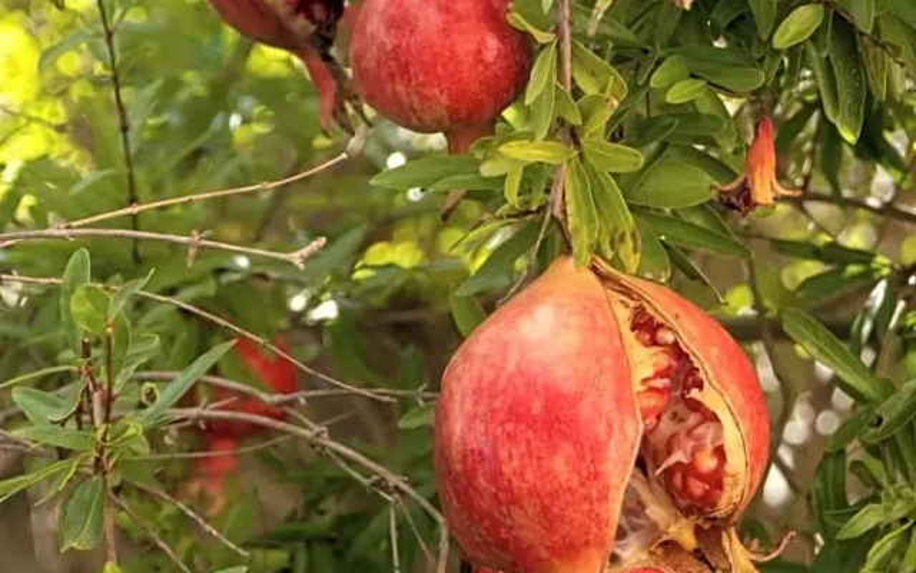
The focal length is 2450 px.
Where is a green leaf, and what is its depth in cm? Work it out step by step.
Location: (848, 80)
Edge pixels: (843, 22), (853, 142)
Apparent span = √((853 − 843)² + (142 − 22)²) = 120 px
Real span ≈ 4.7 cm
Distance = focal length × real span ÷ apparent span = 2450 × 4.7 ÷ 120 = 96.0 cm
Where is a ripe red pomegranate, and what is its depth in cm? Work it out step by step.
Location: (236, 430)
Edge pixels: (199, 496), (281, 340)
Apparent span = √((281 − 199)² + (496 − 340)²) = 176 px
Real span ≈ 8.9 cm
Distance = focal length × real span ÷ apparent span = 2450 × 8.9 ÷ 176 = 123.9 cm
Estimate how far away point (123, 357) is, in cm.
91.1
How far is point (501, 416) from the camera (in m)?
0.78
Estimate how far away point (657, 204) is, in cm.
92.9
